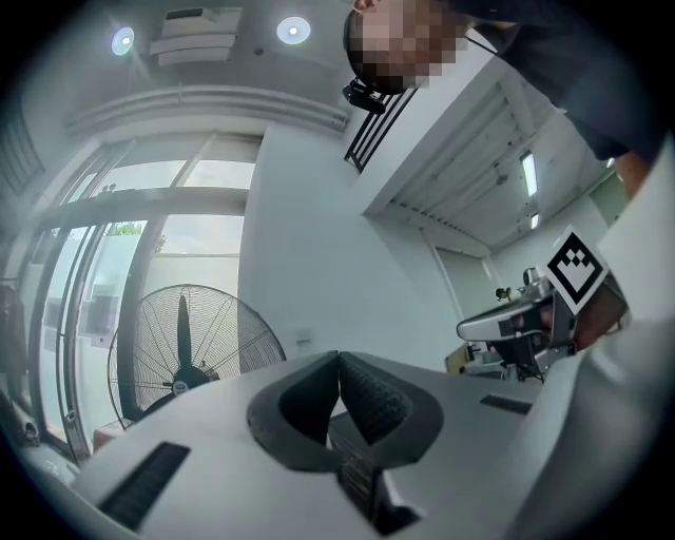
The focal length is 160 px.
1. Find the depth of point 289,286. Answer in metres. A rough figure will do. Digits only.
1.1
2. Find the depth of point 443,219. Answer in metres. A rough figure will do. Digits only.
2.5
3. Find the depth of point 452,281. Answer in metres. A rough figure will do. Digits only.
2.2
4. Find the depth of point 195,332. Answer in metres. A rough figure will do. Digits only.
0.5
5. Find the depth of point 285,174. Answer in metres. A rough figure will do. Digits only.
1.5
